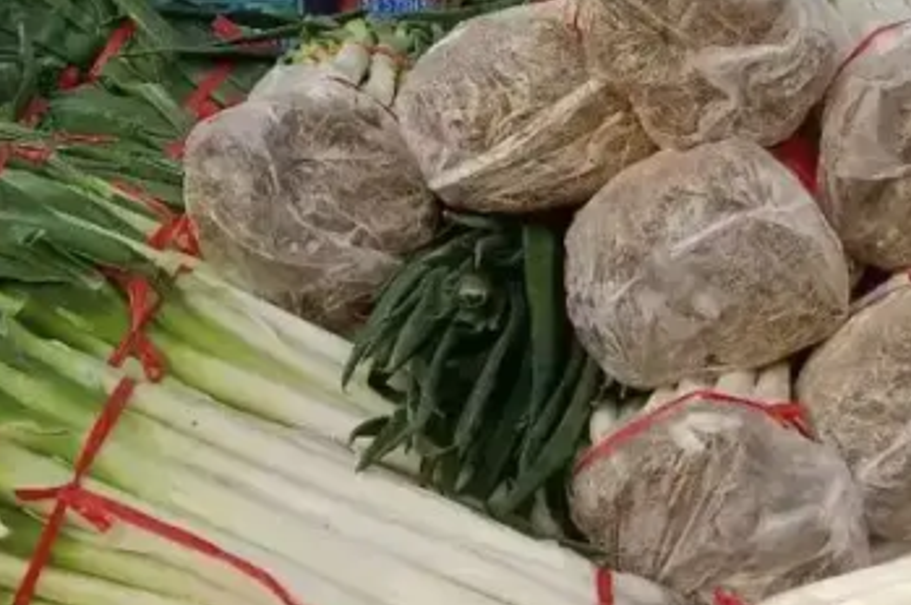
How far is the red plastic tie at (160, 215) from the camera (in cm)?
244.7
